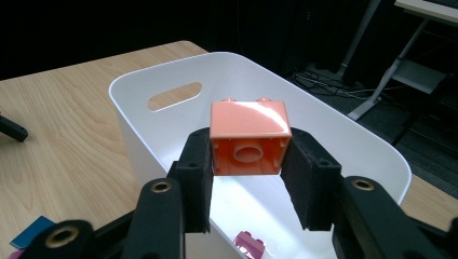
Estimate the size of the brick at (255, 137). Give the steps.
Physical span: about 3.1 cm
Endpoints: (210, 137), (291, 137)
Span in the image = 291 - 210 = 81 px
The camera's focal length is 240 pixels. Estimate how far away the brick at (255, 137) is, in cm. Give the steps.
Distance from the camera = focal length * physical span / span in the image = 240 * 3.1 / 81 = 9.2 cm
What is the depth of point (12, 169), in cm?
30.9
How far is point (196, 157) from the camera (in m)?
0.077
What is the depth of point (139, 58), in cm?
56.9
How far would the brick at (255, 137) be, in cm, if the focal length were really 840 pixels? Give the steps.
Distance from the camera = focal length * physical span / span in the image = 840 * 3.1 / 81 = 32.1 cm
